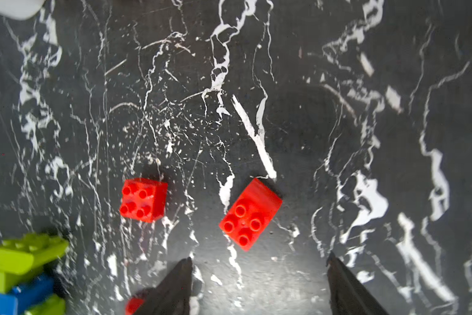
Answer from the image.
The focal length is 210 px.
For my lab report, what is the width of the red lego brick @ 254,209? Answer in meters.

About 0.031 m

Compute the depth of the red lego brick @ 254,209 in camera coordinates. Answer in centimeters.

About 17.0 cm

